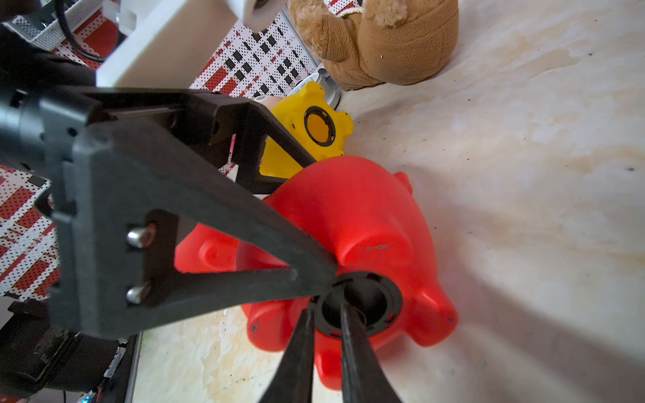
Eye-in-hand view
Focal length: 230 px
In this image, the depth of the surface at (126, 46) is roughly 8.4 centimetres.
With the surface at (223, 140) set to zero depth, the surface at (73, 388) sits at 15.5 centimetres.
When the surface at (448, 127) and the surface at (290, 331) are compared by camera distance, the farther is the surface at (448, 127).
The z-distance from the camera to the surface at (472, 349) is 11.8 centimetres.
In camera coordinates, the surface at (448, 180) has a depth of 18.4 centimetres.
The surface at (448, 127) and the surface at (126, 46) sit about 23.7 centimetres from each other.
